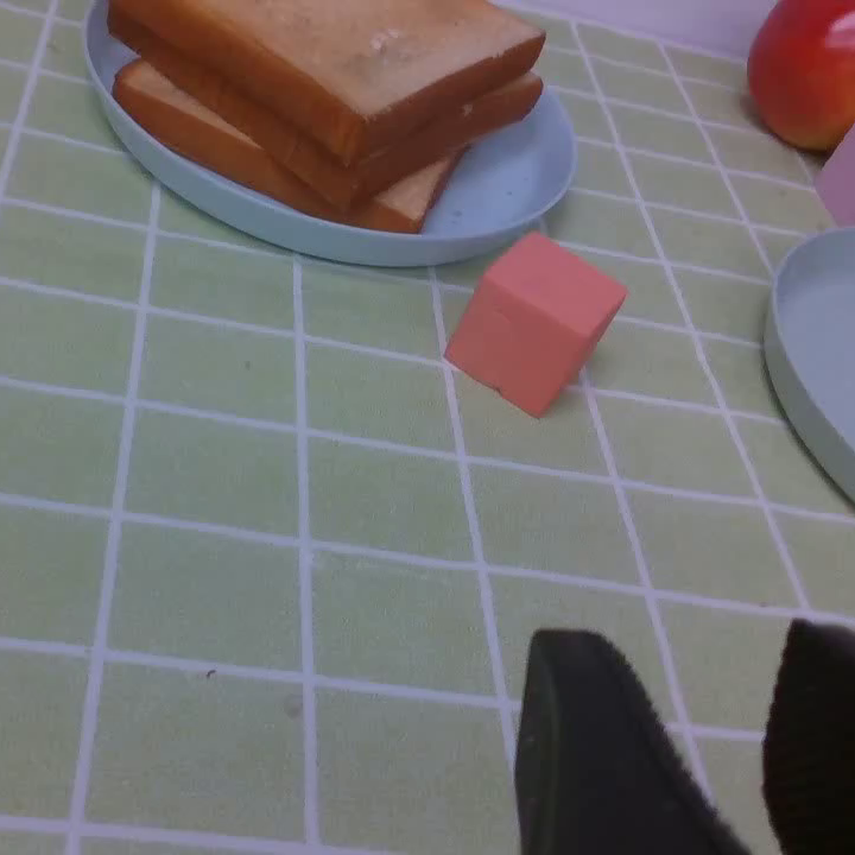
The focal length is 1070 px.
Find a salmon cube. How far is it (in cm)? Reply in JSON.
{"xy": [533, 320], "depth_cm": 32.1}
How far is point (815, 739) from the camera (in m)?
0.111
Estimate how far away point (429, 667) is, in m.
0.264
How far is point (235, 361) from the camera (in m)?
0.325
